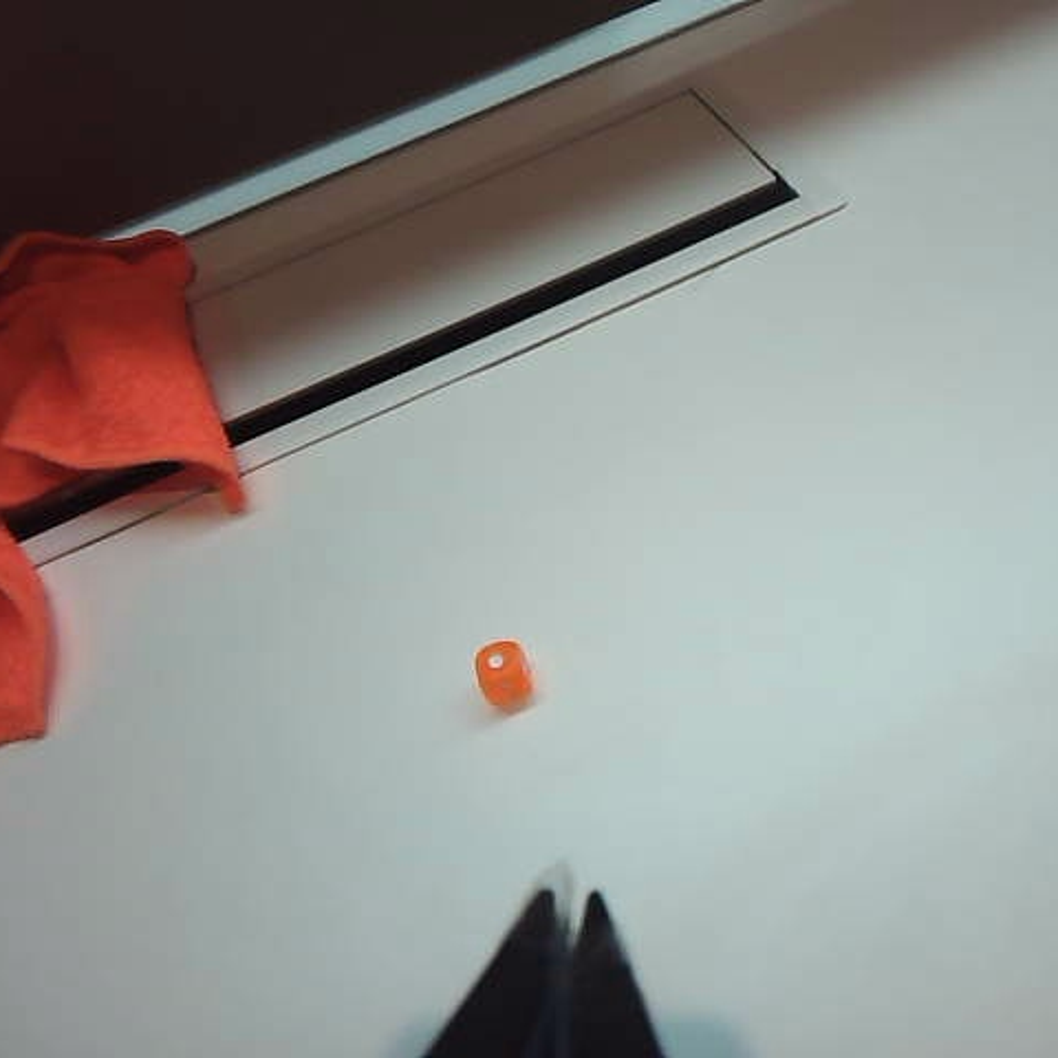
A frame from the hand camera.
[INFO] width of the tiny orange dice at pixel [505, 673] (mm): 14
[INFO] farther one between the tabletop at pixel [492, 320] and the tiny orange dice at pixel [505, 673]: tabletop
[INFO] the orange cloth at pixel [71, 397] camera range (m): 0.331
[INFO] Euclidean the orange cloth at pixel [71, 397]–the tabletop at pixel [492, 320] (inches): 5.5
